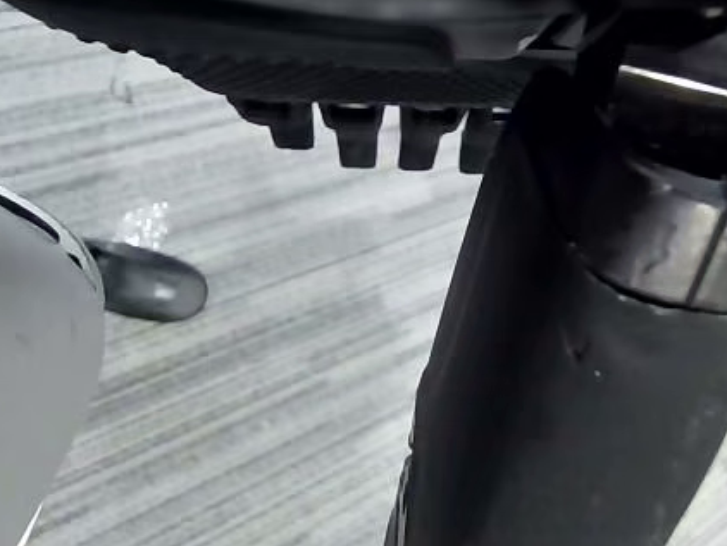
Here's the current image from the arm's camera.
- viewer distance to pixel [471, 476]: 3.0 inches
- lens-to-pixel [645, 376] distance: 2.4 inches
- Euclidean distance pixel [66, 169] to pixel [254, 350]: 10.7 inches
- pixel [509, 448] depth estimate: 2.8 inches
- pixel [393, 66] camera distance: 2.5 inches
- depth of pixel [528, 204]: 2.5 inches
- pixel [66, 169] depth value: 22.3 inches
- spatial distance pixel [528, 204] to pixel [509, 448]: 1.3 inches
